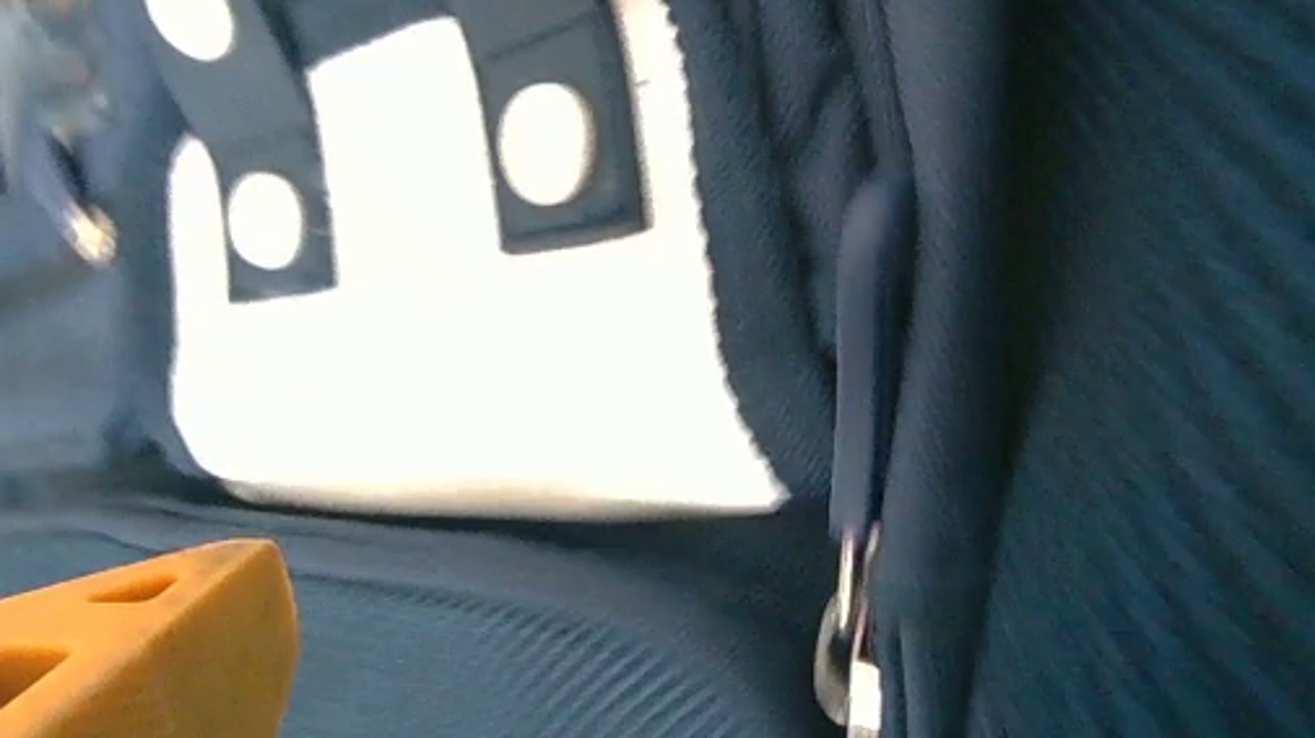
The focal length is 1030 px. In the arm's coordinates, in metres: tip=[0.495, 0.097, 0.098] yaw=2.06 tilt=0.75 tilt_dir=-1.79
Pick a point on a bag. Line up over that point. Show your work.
Bag: at (1175, 255)
Spot straight below the gripper: (818, 535)
Error right in the image ~ 0.036 m
Error up in the image ~ 0.032 m
Image right, in the arm's axes = (cos(yaw), sin(yaw)) = (cos(2.06), sin(2.06)) = (-0.470, 0.883)
Image up, in the arm's axes = (-sin(yaw), cos(yaw)) = (-0.883, -0.470)
Move = error right * image right + error up * image up = 0.036 * (-0.470, 0.883) + 0.032 * (-0.883, -0.470) = (-0.045, 0.017) m
Target = tip + move = (0.495, 0.097) + (-0.045, 0.017) = (0.450, 0.114) m
Length of the move = sqrt((-0.045)**2 + 0.017**2) = 0.048 m
Lined up before moving (within 0.02 m)? 0.048 >= 0.02, so no
